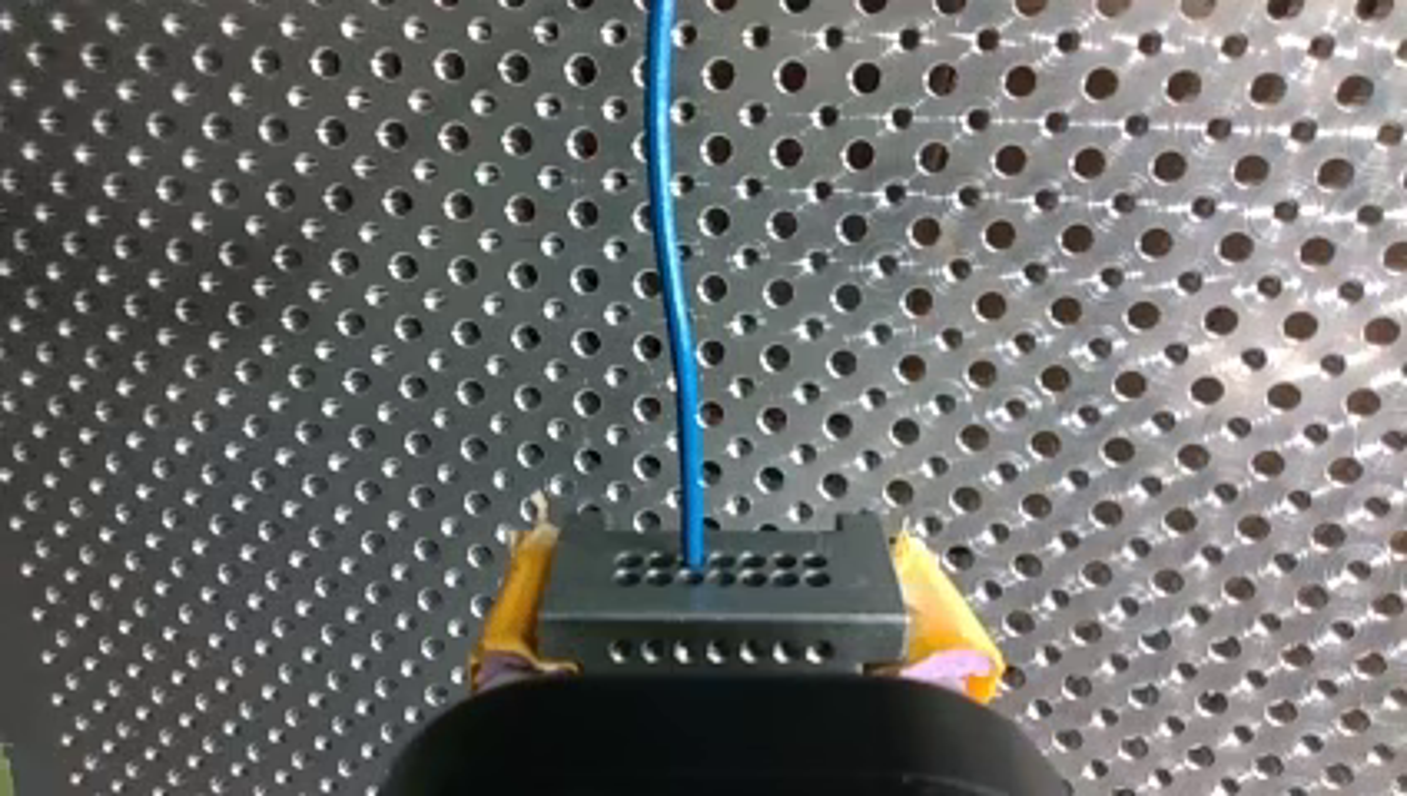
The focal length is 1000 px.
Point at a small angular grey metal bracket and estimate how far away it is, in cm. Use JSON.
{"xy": [788, 605], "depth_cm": 11.8}
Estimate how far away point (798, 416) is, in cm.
30.5
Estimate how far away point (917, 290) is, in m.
0.289
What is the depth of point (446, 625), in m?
0.359
